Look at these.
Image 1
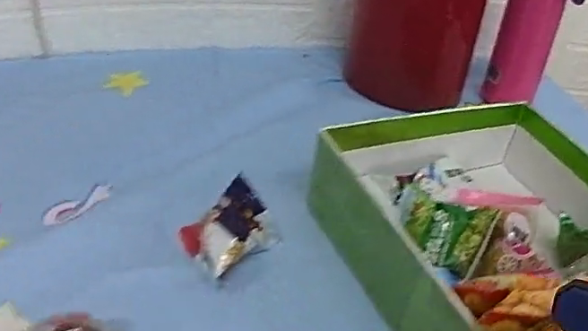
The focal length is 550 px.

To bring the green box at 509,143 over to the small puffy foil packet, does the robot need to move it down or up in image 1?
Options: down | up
down
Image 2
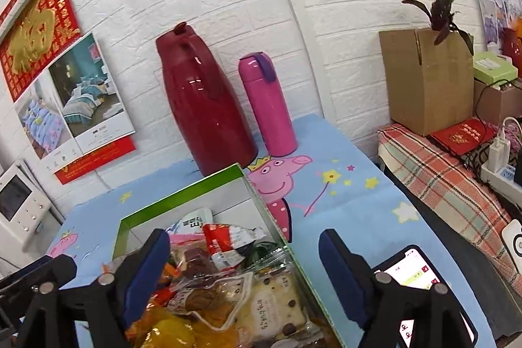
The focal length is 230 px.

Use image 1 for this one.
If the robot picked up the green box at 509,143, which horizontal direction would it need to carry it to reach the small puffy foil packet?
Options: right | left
left
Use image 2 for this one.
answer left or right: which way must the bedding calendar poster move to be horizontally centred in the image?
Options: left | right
right
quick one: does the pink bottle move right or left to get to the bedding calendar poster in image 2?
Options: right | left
left
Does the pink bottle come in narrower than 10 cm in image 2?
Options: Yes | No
Yes
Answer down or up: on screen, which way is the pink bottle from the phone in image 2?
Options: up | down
up
